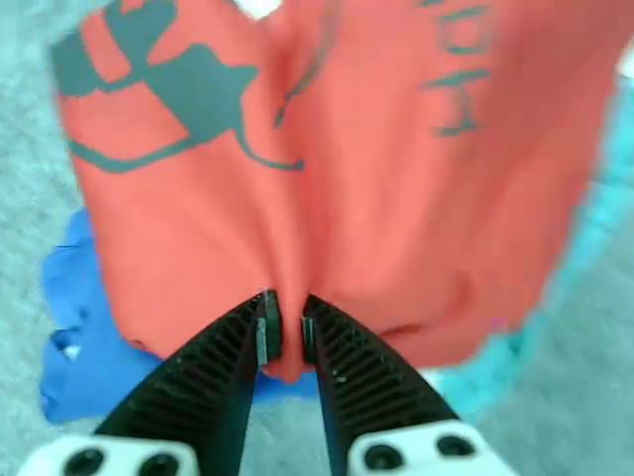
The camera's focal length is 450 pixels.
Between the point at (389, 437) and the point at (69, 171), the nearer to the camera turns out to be the point at (389, 437).
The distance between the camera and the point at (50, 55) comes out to 18.9 cm.
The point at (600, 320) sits 22.2 cm from the camera.
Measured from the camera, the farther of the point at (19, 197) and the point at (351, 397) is the point at (19, 197).
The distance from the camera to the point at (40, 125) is 19.5 cm.
